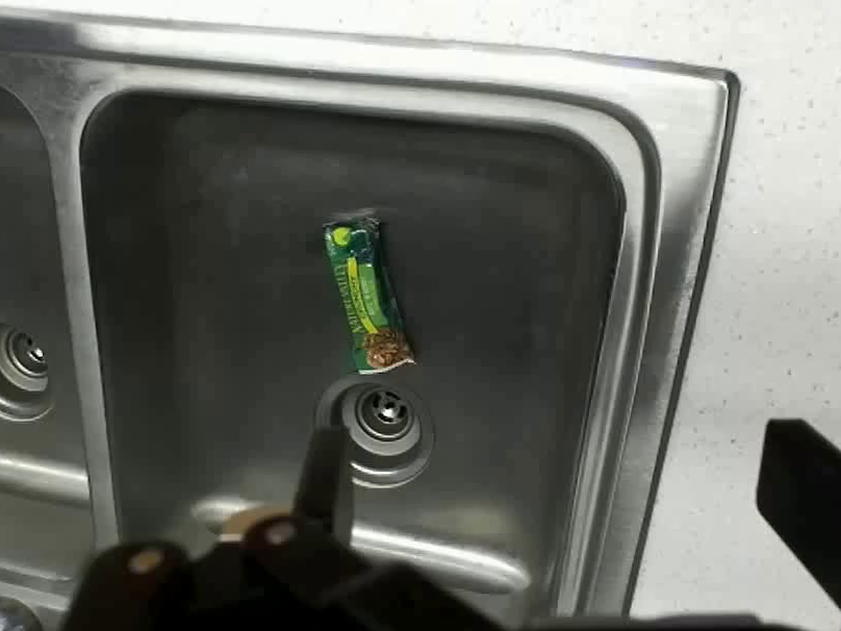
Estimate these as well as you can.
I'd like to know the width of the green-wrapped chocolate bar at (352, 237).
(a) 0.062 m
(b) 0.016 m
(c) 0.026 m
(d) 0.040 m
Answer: (d) 0.040 m
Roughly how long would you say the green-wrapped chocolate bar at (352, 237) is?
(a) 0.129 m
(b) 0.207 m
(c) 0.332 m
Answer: (a) 0.129 m
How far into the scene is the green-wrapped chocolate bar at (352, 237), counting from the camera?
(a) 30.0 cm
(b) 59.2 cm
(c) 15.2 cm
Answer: (b) 59.2 cm
